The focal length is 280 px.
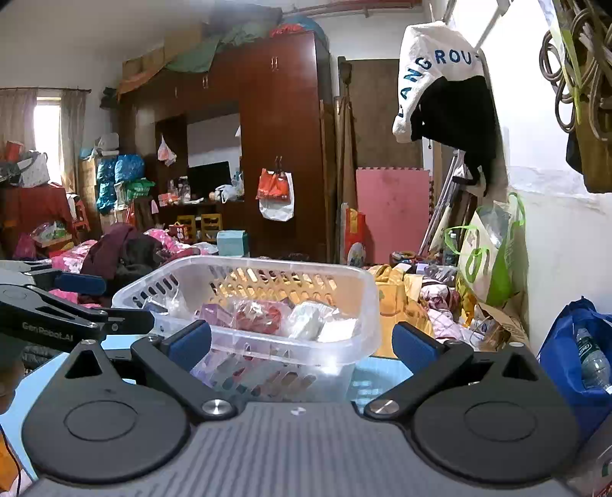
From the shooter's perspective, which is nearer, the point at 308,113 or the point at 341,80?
the point at 308,113

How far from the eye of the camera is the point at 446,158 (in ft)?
7.61

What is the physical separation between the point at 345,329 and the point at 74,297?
139.3cm

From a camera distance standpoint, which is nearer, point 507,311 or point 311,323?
point 311,323

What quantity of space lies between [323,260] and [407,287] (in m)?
1.48

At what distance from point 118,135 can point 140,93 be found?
66.5cm

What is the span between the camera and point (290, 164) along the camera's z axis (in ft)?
7.89

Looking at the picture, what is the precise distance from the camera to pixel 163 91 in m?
2.56

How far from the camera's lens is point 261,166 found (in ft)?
8.17

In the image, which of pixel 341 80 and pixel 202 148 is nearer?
pixel 341 80

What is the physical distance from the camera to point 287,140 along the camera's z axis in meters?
2.35

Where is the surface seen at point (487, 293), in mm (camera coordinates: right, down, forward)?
(587, 121, 772)

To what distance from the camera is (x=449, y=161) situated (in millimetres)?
2292

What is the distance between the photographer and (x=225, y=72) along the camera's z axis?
7.559 feet

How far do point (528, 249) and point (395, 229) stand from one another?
76.46 inches

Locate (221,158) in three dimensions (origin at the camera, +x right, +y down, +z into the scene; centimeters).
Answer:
(-94.5, -112.0, 305.5)

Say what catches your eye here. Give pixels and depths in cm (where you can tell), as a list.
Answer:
- dark wardrobe (275,153): 241.5 cm
- water bottle (585,355)
- pink foam mat (389,214): 263.0 cm
- basket (344,275): 36.9 cm

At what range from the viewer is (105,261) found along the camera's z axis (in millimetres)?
1084
